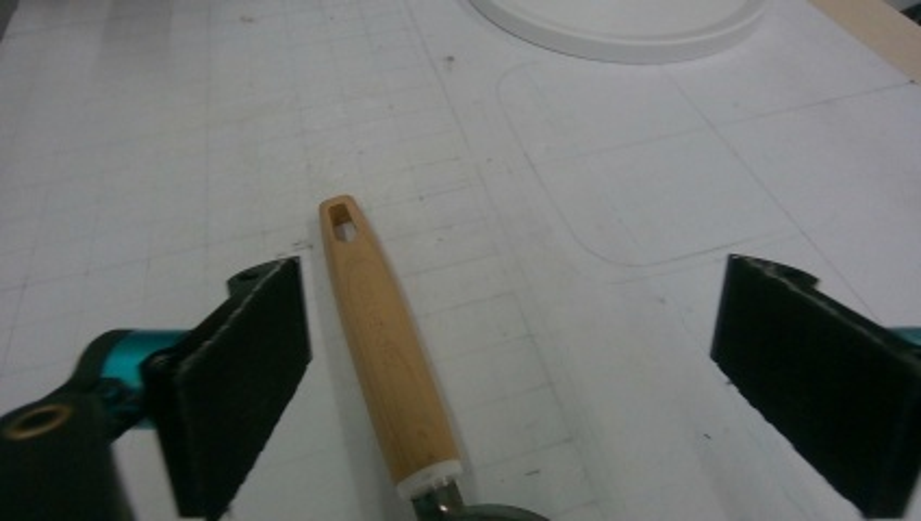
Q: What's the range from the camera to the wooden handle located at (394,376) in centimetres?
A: 14.9
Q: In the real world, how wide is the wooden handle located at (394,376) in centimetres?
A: 2.3
